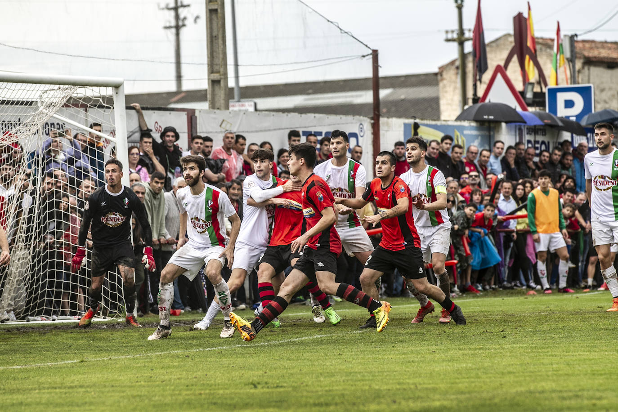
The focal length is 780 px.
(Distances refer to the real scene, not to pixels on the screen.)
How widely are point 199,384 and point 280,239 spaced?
377cm

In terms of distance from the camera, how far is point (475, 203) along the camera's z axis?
15.8 meters

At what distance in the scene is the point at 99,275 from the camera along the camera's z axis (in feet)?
34.6

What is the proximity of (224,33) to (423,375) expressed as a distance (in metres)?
11.2

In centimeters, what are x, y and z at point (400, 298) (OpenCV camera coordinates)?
(175, 177, 1487)

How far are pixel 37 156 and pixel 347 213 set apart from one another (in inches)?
207

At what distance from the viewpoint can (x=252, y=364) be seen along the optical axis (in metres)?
6.39

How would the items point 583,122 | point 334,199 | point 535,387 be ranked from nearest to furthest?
point 535,387
point 334,199
point 583,122

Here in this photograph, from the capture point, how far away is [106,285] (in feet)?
38.5

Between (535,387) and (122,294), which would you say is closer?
(535,387)

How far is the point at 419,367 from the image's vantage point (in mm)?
5918

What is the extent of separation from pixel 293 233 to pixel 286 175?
436cm

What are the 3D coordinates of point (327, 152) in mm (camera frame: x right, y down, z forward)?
(334, -978, 14344)

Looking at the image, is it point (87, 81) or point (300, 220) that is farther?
point (87, 81)

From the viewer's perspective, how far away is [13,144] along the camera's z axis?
11625mm

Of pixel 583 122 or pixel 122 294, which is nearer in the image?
pixel 122 294

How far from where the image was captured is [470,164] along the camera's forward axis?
60.4ft

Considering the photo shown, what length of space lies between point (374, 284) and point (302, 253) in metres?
1.71

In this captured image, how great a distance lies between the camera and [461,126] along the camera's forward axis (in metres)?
20.4

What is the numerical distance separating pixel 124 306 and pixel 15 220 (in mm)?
2057

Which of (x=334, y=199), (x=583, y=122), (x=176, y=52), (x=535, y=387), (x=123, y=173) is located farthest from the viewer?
(x=583, y=122)

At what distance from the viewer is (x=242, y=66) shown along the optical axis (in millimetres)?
15758

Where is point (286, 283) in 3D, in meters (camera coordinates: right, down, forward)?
(-0.23, 0.78, 7.88)
